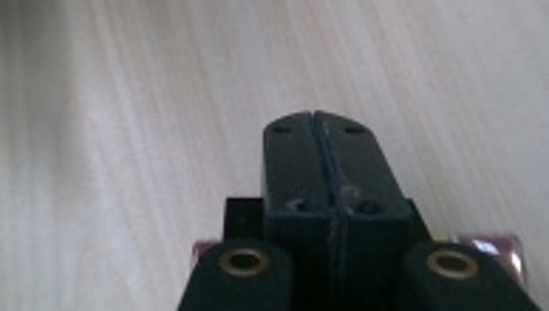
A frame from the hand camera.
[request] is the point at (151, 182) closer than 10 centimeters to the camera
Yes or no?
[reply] No
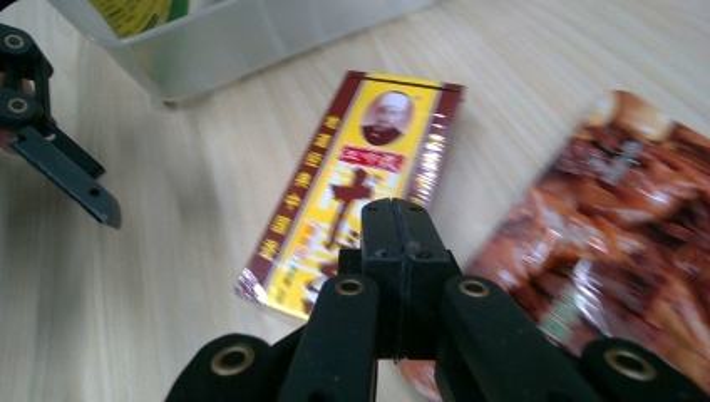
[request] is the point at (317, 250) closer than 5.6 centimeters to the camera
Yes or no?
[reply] No
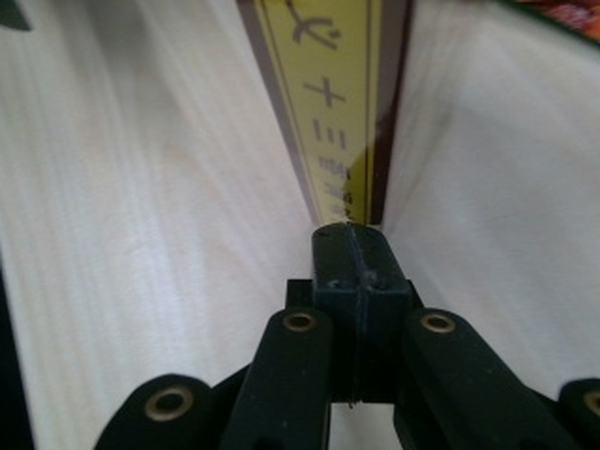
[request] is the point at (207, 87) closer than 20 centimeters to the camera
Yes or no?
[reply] Yes
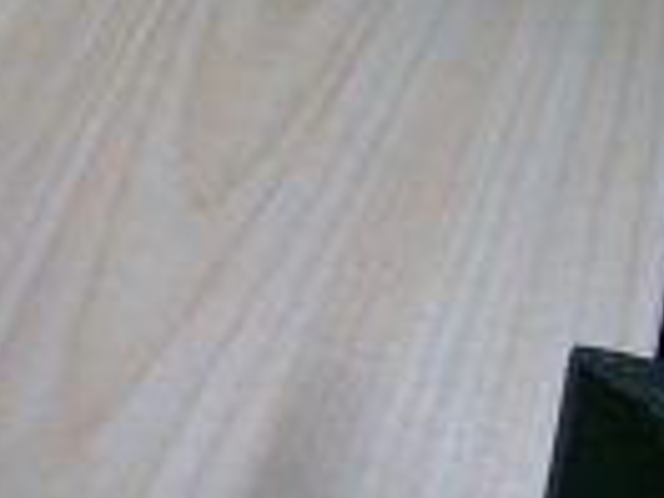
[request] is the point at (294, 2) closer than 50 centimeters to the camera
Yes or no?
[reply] Yes
